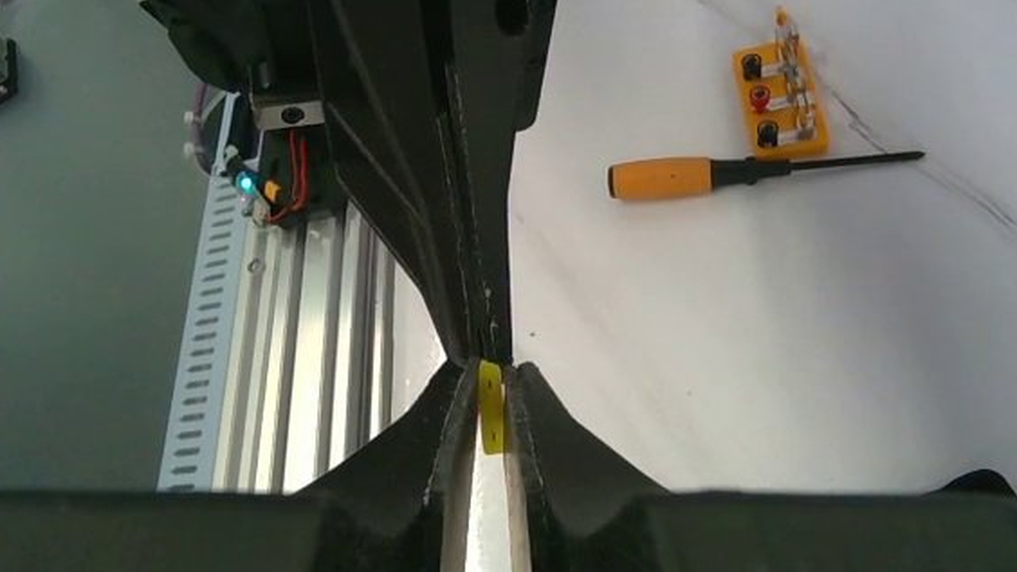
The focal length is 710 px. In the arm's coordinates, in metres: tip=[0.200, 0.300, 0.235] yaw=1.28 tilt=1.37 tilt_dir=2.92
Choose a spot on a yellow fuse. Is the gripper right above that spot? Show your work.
Yellow fuse: at (491, 397)
Spot straight below the gripper: (629, 533)
Error right in the image ≈ 0.002 m
Error up in the image ≈ -0.004 m
Image right, in the arm's axes = (cos(yaw), sin(yaw)) = (cos(1.28), sin(1.28)) = (0.287, 0.958)
Image up, in the arm's axes = (-sin(yaw), cos(yaw)) = (-0.958, 0.287)
Move = error right × image right + error up × image up = 0.002 × (0.287, 0.958) + (-0.004) × (-0.958, 0.287) = (0.004, 0.001) m
Goal = tip + move = (0.200, 0.300) + (0.004, 0.001) = (0.204, 0.301) m
Distance to move = √(0.004² + 0.001²) = 0.004 m
Lined up (within 0.02 m)? 0.004 < 0.02, so yes
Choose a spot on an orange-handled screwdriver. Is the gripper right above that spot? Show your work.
Orange-handled screwdriver: at (655, 177)
Spot straight below the gripper: (629, 533)
Error right in the image ≈ 0.032 m
Error up in the image ≈ 0.182 m
Image right, in the arm's axes = (cos(yaw), sin(yaw)) = (cos(1.28), sin(1.28)) = (0.287, 0.958)
Image up, in the arm's axes = (-sin(yaw), cos(yaw)) = (-0.958, 0.287)
Move = error right × image right + error up × image up = 0.032 × (0.287, 0.958) + 0.182 × (-0.958, 0.287) = (-0.165, 0.083) m
Goal = tip + move = (0.200, 0.300) + (-0.165, 0.083) = (0.035, 0.383) m
Distance to move = √((-0.165)² + 0.083²) = 0.185 m
Lined up (within 0.02 m)? 0.185 ≥ 0.02, so no
